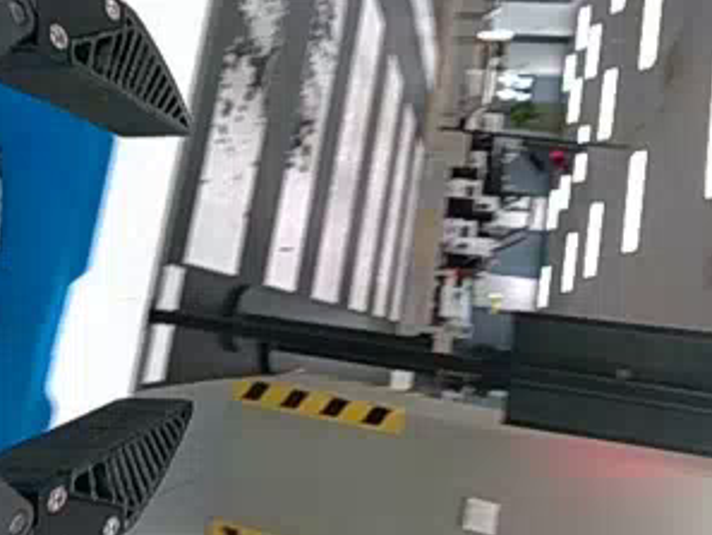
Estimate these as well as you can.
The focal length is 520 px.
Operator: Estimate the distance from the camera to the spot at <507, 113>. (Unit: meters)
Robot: 6.91 m.
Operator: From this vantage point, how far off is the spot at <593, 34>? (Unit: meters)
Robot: 6.52 m from the camera.
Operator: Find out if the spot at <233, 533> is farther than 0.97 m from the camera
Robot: Yes.
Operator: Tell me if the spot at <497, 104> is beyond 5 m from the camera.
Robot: Yes.
